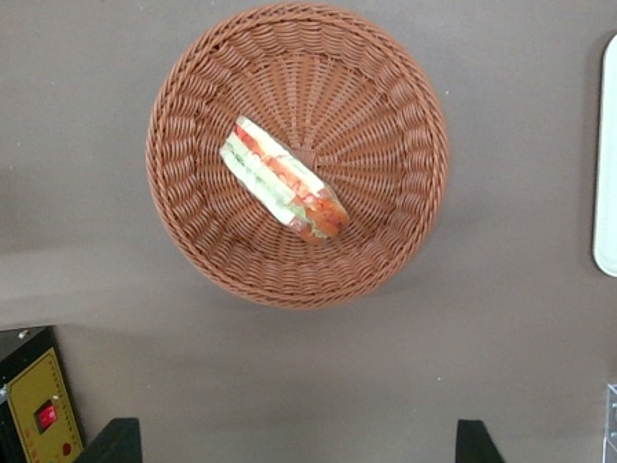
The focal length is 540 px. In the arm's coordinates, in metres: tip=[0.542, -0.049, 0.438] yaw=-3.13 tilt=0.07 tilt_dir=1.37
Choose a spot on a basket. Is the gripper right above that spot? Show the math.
Basket: pixel (316, 73)
Going straight down, the gripper lands at: (332, 230)
Error right in the picture ≈ -0.016 m
Error up in the picture ≈ 0.144 m
Picture right, in the arm's axes = (cos(yaw), sin(yaw)) = (cos(-3.13), sin(-3.13)) = (-1.000, -0.012)
Picture up, in the arm's axes = (-sin(yaw), cos(yaw)) = (0.012, -1.000)
Move = error right · picture right + error up · picture up = -0.016 · (-1.000, -0.012) + 0.144 · (0.012, -1.000) = (0.018, -0.144) m
New position = tip + move = (0.542, -0.049) + (0.018, -0.144) = (0.560, -0.193) m
Distance to move = √(0.018² + (-0.144)²) = 0.145 m
Lined up (within 0.02 m)? 0.145 ≥ 0.02, so no
